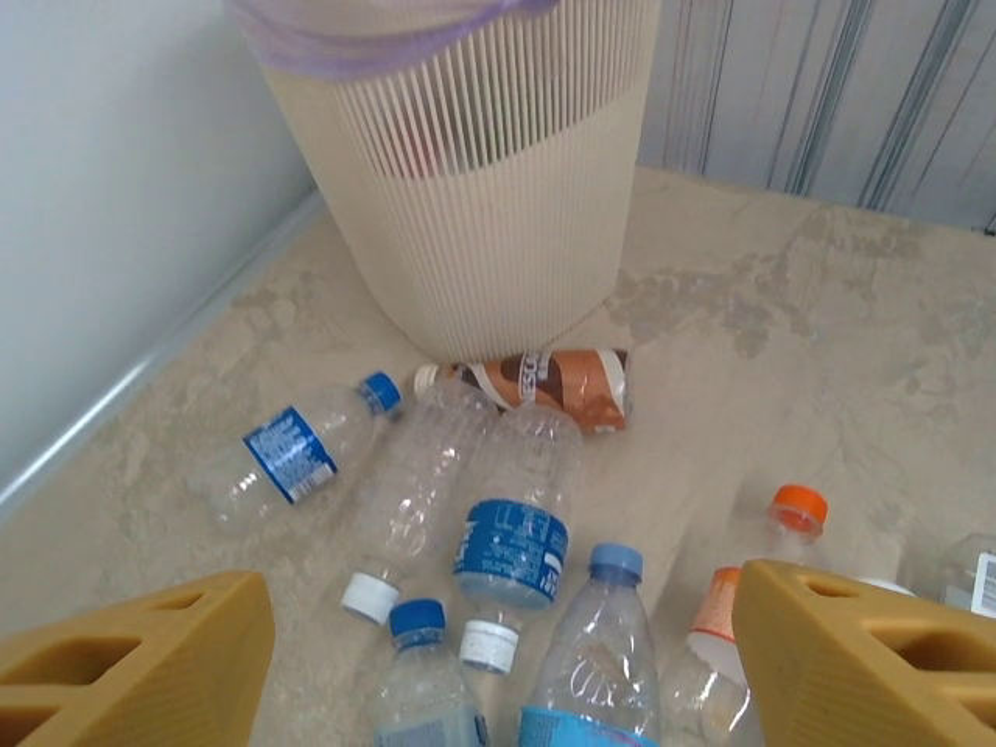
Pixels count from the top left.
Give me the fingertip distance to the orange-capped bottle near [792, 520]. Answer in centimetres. 32.9 cm
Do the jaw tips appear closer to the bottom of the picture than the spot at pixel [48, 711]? no
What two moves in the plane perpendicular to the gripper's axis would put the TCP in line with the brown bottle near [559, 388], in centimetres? right: 4.4 cm, down: 12.4 cm
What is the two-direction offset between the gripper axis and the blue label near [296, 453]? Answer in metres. left: 0.138 m, down: 0.165 m
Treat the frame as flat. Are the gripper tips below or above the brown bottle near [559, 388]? below
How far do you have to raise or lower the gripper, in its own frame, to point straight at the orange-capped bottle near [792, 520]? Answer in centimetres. down: 16.9 cm
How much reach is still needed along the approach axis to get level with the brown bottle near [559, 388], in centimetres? 30.2 cm
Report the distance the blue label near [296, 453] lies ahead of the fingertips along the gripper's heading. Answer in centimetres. 28.2 cm
